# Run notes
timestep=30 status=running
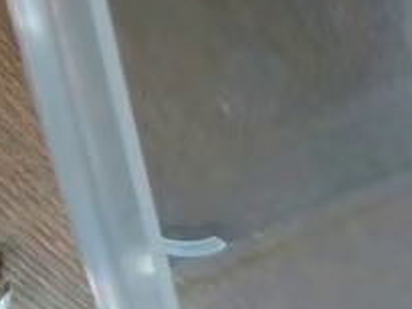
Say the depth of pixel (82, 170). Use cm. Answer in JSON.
{"estimate_cm": 16.9}

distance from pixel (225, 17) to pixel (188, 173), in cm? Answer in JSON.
{"estimate_cm": 4.3}

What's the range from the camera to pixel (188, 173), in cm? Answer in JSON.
{"estimate_cm": 18.3}

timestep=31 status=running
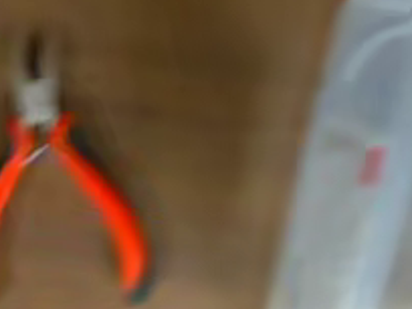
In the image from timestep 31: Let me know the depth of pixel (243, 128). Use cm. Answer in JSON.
{"estimate_cm": 26.5}

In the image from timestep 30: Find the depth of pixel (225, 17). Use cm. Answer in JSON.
{"estimate_cm": 17.4}

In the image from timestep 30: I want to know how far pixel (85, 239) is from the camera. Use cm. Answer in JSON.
{"estimate_cm": 17.5}

